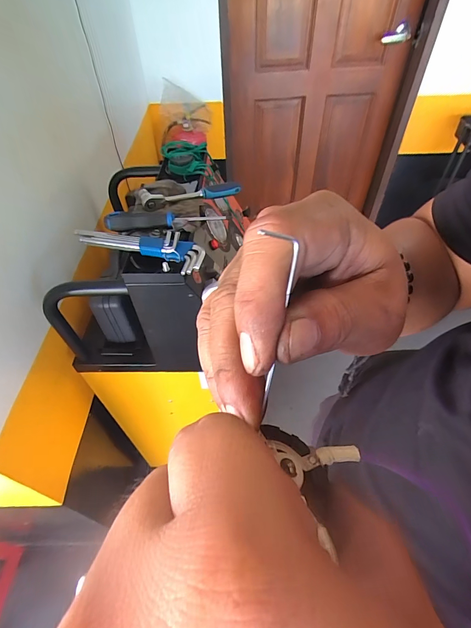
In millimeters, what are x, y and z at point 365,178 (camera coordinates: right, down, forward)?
(727, -758, 1832)

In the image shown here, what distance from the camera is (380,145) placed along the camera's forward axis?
1.693 metres

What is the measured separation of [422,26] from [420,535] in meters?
1.712

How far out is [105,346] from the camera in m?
0.659

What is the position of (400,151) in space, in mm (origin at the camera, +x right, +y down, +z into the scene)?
(765, -755, 1516)

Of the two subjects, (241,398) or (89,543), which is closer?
(241,398)

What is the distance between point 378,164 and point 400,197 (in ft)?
0.765

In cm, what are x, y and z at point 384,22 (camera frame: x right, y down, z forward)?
(62.1, -121.3, 136.2)

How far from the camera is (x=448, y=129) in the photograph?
144.3 cm

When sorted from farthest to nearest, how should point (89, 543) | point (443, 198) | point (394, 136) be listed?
point (394, 136) → point (89, 543) → point (443, 198)

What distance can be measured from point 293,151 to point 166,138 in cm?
62.8

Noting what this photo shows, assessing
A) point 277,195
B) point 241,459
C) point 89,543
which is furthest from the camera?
point 277,195

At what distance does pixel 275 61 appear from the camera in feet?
4.071

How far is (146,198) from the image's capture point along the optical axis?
0.561 meters

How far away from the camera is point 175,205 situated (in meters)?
0.567

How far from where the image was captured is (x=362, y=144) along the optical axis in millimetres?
1661

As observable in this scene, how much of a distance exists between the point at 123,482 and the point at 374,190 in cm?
179.6

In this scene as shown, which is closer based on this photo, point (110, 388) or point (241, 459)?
point (241, 459)

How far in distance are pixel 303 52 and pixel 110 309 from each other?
1367 mm

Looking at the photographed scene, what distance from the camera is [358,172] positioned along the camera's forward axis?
1.796 meters

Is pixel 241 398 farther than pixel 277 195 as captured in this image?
No

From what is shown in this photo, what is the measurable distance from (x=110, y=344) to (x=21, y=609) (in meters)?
0.945

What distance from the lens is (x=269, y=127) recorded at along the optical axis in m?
1.493
